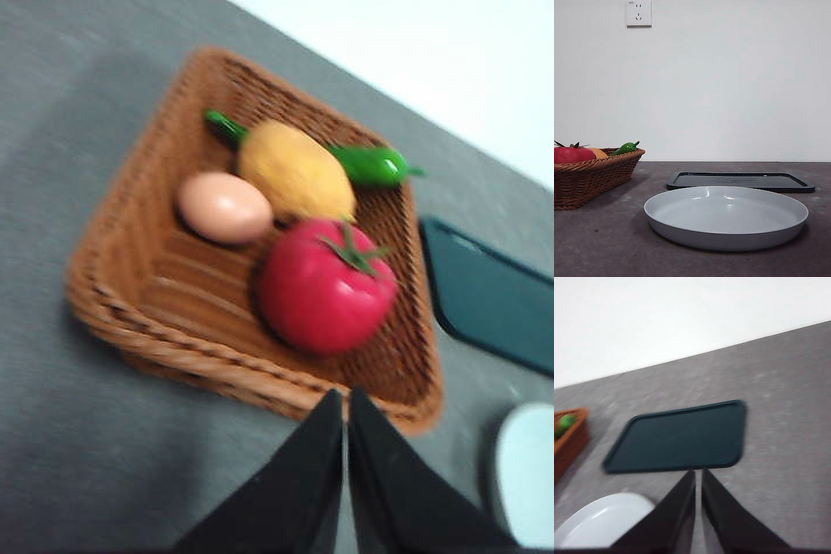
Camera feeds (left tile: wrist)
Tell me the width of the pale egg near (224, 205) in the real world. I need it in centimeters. 5.8 cm
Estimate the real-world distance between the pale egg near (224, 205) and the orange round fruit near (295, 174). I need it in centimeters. 6.0 cm
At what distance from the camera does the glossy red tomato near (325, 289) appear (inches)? 10.9 in
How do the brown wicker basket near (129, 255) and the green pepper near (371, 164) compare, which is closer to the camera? the brown wicker basket
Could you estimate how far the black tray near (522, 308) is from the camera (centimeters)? 54.2 cm
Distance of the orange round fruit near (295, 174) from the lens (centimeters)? 35.4 cm
